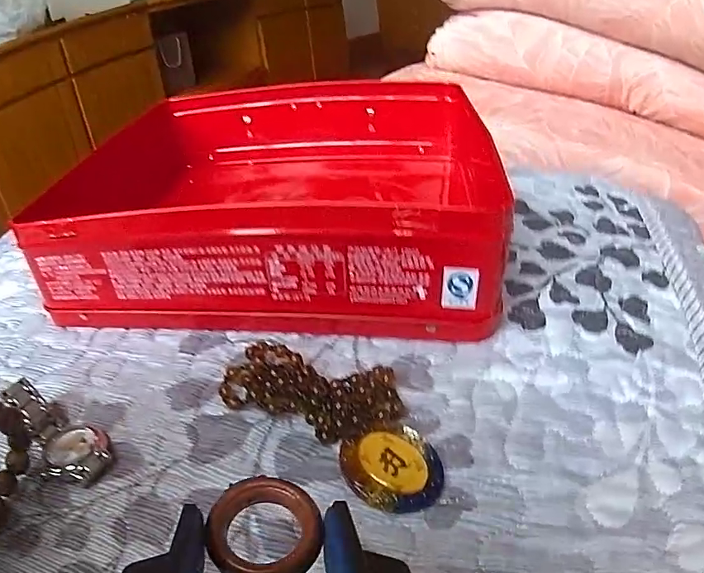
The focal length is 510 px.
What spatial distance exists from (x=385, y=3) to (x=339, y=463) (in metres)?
4.295

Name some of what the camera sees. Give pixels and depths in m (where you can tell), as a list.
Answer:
- quilt (554, 486): 0.167 m
- amber bead necklace (322, 395)
- wristwatch (74, 449): 0.177 m
- wooden ring (262, 544)

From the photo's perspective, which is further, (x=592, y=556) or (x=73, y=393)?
(x=73, y=393)

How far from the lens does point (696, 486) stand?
16.1 cm

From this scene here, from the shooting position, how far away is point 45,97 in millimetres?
1338

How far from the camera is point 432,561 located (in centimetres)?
14.5

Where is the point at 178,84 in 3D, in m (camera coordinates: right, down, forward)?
(-0.650, -0.840, 1.858)

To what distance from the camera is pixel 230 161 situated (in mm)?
427

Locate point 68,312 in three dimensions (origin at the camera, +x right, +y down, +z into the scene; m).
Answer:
(-0.152, 0.009, 0.245)

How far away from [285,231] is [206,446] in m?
0.093

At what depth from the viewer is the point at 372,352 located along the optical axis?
22.9cm

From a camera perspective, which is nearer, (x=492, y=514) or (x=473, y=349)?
(x=492, y=514)

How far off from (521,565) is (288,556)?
0.273ft

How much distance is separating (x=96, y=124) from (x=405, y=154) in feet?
4.964

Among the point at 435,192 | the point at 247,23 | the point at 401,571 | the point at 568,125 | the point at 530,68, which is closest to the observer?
the point at 401,571

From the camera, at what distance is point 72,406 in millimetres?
206

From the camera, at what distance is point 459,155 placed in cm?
38.7

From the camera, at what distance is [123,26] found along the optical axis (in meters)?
1.515
